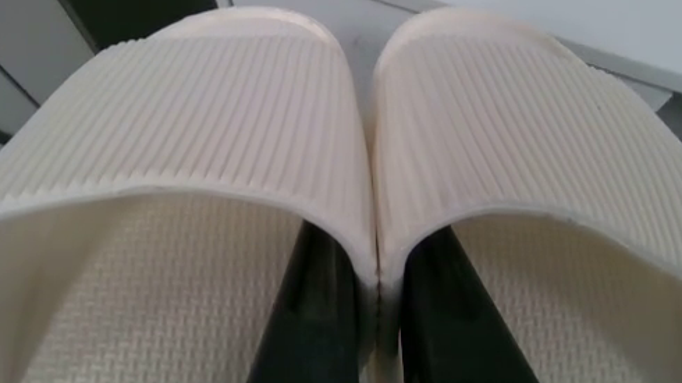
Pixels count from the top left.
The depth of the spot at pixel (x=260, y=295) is 0.157 metres.
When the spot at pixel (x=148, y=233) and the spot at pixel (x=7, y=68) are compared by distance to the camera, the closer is the spot at pixel (x=148, y=233).
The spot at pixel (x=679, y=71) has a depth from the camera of 0.281 metres.
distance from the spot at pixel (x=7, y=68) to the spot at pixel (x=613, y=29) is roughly 0.672 metres
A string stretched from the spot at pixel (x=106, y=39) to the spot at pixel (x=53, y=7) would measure 0.077 metres.
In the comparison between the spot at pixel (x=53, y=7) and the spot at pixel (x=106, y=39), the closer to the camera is the spot at pixel (x=53, y=7).
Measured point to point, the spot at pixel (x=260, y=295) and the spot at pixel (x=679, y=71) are 0.288 metres apart.
